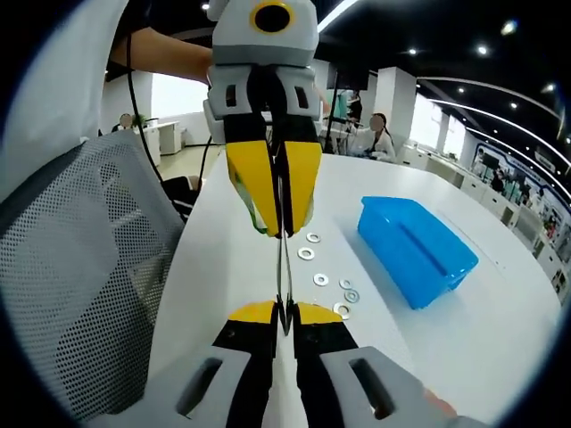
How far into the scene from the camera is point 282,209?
92mm

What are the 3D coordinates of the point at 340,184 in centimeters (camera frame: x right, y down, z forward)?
(12.9, -8.3, 43.8)

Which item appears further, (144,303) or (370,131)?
(370,131)

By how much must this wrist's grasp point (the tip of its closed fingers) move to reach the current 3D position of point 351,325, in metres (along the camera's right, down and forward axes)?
(0.054, 0.033, 0.016)

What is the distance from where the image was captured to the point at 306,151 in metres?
0.093

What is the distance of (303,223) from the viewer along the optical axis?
0.088 metres

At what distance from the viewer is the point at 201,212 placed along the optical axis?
0.273m

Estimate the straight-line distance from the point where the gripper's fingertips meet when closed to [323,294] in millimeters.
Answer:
57

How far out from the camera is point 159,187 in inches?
8.22

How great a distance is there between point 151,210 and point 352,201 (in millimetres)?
348

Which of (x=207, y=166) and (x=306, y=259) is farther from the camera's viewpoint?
(x=207, y=166)

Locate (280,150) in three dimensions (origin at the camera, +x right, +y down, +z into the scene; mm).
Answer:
(-3, -36, 96)

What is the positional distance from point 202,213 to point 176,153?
13.621 feet

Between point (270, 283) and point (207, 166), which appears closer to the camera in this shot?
point (270, 283)

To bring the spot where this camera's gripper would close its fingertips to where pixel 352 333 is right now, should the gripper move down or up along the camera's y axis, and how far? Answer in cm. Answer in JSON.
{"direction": "down", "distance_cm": 3.8}

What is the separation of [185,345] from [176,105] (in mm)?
4816

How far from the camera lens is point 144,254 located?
0.171m

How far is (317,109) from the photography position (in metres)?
0.105

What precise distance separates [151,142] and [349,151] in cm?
310.3

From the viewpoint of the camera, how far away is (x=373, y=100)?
11.878 ft

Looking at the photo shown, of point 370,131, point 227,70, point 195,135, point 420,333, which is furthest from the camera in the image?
point 195,135

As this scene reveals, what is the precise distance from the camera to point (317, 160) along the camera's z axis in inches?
3.67

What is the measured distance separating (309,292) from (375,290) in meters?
0.074

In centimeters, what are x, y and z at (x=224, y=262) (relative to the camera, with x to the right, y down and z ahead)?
(-6.8, 4.8, 19.4)

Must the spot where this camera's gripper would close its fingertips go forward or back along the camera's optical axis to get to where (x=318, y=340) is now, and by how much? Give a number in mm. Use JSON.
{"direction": "back", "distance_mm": 57}

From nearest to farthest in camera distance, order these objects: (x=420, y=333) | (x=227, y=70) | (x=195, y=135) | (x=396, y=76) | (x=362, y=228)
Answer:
(x=227, y=70) < (x=420, y=333) < (x=362, y=228) < (x=396, y=76) < (x=195, y=135)

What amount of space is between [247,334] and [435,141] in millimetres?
6109
